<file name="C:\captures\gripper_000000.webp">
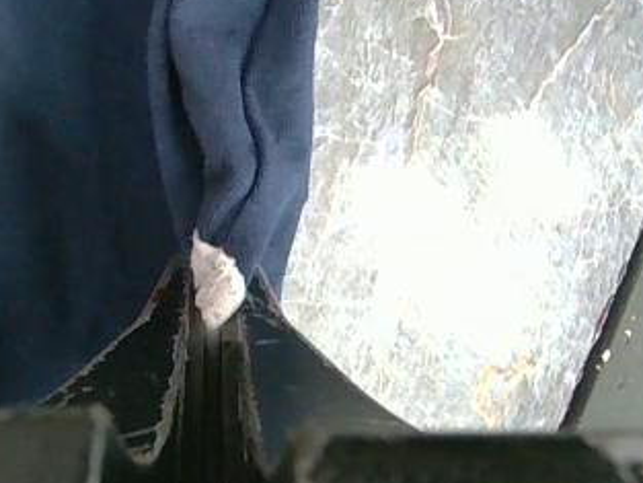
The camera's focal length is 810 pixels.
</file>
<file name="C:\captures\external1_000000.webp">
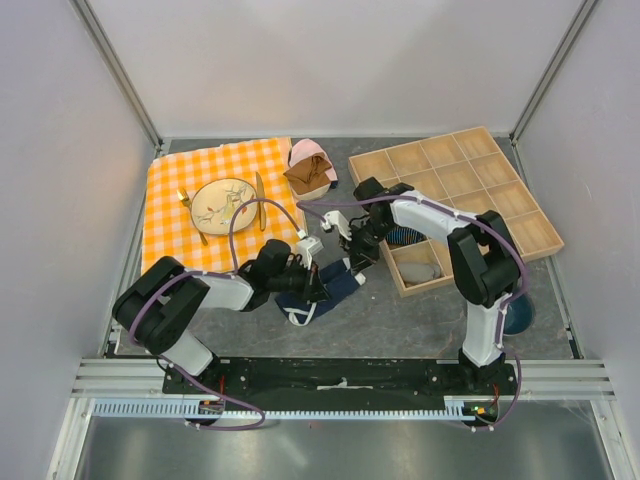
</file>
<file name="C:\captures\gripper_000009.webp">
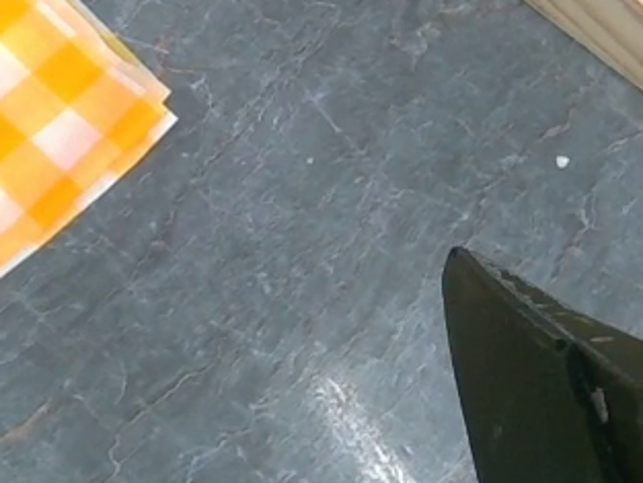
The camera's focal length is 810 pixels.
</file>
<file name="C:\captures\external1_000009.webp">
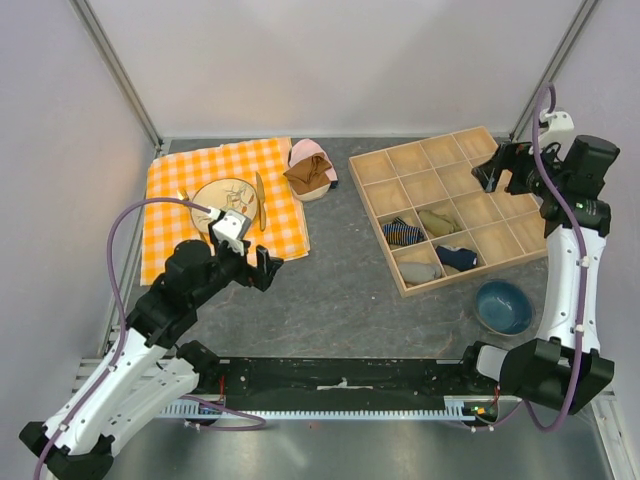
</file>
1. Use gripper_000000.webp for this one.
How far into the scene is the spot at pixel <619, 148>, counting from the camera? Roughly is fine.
277 mm from the camera.
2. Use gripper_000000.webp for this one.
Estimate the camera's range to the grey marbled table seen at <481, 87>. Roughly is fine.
Approximately 226 mm.
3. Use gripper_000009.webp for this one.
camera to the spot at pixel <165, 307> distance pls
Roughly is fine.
About 370 mm.
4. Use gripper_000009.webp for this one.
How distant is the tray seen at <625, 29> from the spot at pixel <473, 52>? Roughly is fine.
Around 78 mm, point to point.
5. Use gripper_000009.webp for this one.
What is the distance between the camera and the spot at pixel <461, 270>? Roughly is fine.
It's about 144 mm away.
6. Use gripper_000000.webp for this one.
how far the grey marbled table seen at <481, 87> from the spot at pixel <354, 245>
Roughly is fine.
Around 64 mm.
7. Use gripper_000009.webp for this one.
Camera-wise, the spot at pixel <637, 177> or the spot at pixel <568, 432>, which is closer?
Closer: the spot at pixel <568, 432>
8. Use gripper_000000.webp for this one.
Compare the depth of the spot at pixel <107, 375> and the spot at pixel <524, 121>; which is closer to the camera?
That would be the spot at pixel <107, 375>.
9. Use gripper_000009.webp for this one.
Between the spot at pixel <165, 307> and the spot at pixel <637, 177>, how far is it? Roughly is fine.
About 260 mm apart.
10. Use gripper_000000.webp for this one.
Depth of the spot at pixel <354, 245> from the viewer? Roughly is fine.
Somewhere near 196 mm.
